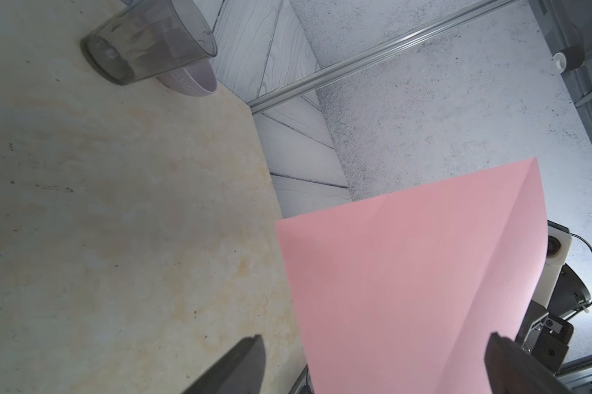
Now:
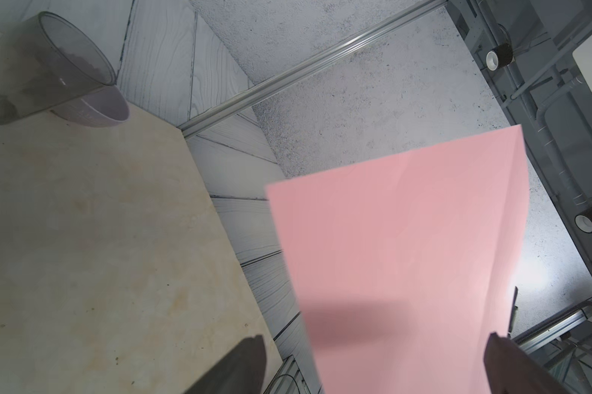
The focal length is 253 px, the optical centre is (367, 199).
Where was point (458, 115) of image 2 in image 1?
[528, 118]
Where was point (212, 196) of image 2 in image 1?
[271, 173]
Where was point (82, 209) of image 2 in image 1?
[175, 170]
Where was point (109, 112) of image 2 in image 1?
[202, 83]
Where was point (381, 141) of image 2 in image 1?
[441, 137]
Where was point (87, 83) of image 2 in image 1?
[196, 52]
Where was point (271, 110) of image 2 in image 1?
[333, 95]
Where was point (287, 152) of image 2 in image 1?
[344, 138]
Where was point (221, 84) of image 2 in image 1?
[291, 65]
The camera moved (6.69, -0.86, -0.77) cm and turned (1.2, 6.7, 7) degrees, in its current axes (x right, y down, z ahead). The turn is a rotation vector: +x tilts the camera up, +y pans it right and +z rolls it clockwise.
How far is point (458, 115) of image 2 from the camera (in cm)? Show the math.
In image 1: (528, 118)
Lens distortion: small
Without the rotation = (528, 118) rotated by (-1.2, -6.7, -7) degrees = (479, 113)
Shift in x = 479 - 458 = 21 px
Pixels from centre = 479 - 367 = 112 px
Depth = (focal length × move right - pixels from centre × move ahead) / shift = (253 × 6.69 - 112 × (-0.77)) / 21 = (1692.57 - (-86.24)) / 21 = 1778.81 / 21 = 84.7 cm
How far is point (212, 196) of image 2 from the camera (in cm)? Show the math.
In image 1: (271, 173)
Lens distortion: small
Without the rotation = (271, 173) rotated by (-1.2, -6.7, -7) degrees = (233, 191)
Shift in x = 233 - 212 = 21 px
Pixels from centre = 233 - 367 = -134 px
Depth = (focal length × move right - pixels from centre × move ahead) / shift = (253 × 6.69 - (-134) × (-0.77)) / 21 = (1692.57 - 103.18) / 21 = 1589.39 / 21 = 75.7 cm
